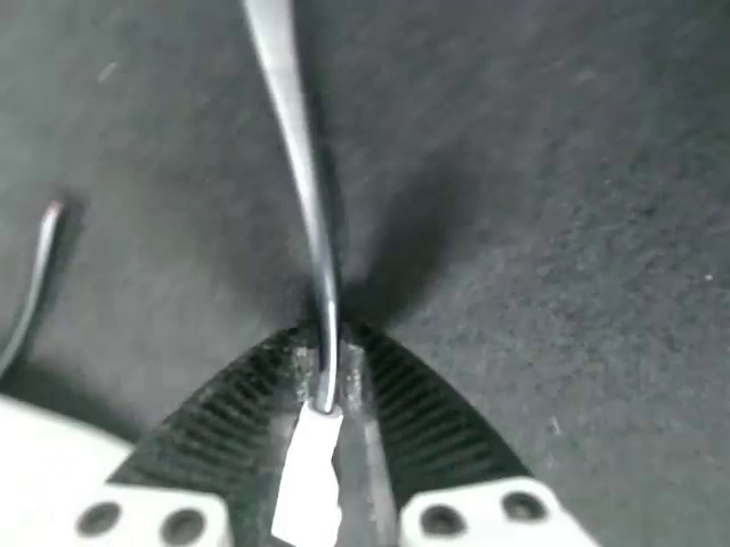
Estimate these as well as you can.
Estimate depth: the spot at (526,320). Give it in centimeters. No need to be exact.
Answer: Roughly 12 cm.
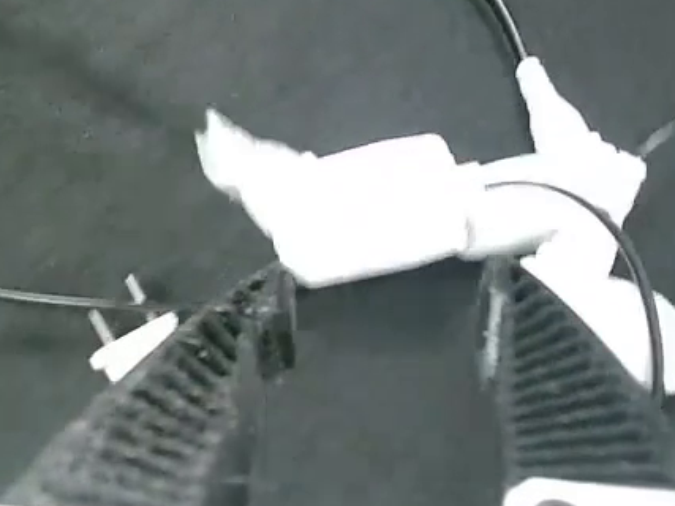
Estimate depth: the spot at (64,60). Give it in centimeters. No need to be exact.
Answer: Roughly 23 cm.
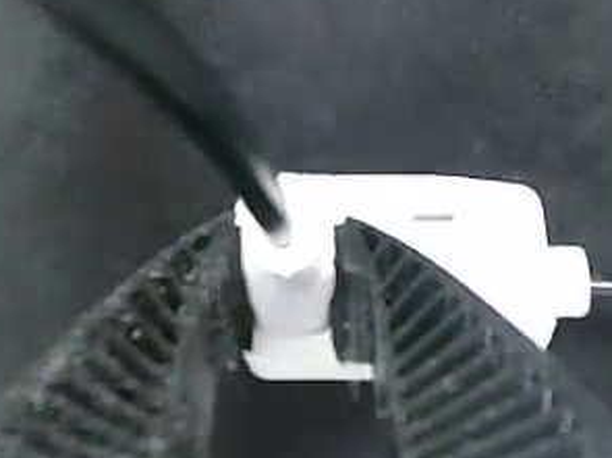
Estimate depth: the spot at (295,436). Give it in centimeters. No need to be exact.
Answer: Roughly 17 cm.
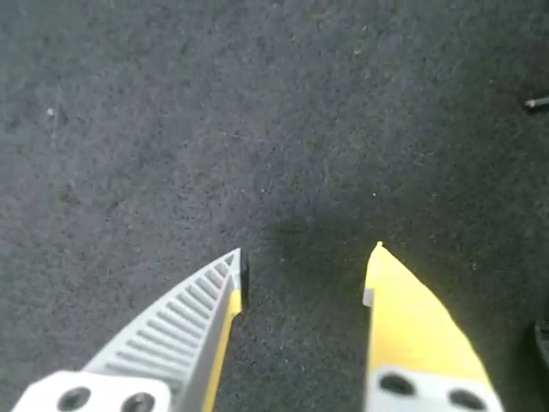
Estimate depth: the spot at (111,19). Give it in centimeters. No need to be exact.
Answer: Roughly 13 cm.
